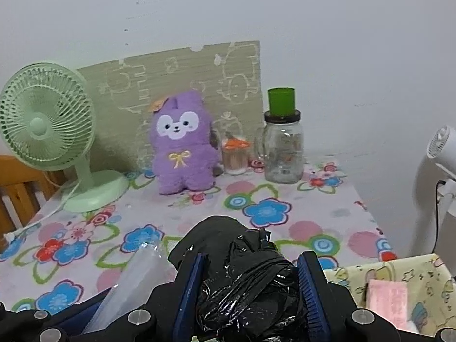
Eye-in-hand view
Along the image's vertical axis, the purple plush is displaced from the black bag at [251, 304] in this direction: up.
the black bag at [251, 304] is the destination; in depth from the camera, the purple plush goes closer
